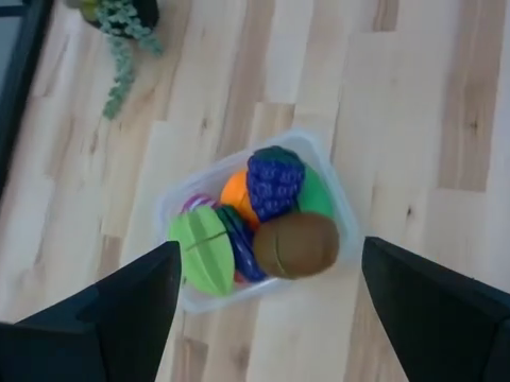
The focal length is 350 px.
- How far should the jaws open to grab the brown kiwi, in inches?
- Roughly 2.5 inches.
